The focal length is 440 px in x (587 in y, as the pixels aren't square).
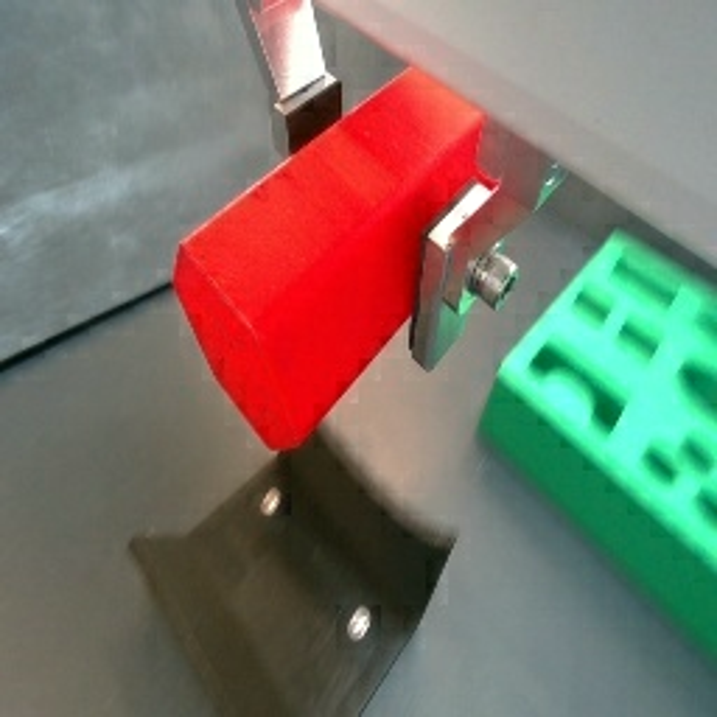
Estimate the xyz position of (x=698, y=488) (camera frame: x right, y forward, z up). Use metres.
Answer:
(0.215, 0.267, -0.060)

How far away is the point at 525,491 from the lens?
1.021ft

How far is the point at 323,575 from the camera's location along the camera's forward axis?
0.252 m

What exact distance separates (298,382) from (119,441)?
23.1cm

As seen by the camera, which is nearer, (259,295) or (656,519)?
(259,295)

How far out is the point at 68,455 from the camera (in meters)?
0.281

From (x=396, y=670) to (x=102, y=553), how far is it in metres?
0.174

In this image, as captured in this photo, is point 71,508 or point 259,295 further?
point 71,508

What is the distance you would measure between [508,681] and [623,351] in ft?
0.682

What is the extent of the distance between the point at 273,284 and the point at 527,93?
6.1 centimetres

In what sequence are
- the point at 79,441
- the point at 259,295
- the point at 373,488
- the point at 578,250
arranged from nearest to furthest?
the point at 259,295
the point at 373,488
the point at 79,441
the point at 578,250

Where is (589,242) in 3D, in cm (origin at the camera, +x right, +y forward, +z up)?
(28.3, 51.3, 10.3)

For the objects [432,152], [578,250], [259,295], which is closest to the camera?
[259,295]

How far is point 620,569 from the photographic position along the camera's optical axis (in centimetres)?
28.4

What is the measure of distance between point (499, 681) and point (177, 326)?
11.67 inches

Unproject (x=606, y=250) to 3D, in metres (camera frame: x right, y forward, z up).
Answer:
(0.245, 0.415, 0.078)

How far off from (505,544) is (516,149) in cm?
23.3

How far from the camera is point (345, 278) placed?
0.111 m

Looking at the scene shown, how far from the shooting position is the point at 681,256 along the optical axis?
1.516ft

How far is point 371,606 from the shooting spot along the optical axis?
0.807ft

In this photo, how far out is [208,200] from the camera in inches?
15.90

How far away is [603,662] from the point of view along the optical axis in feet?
0.824
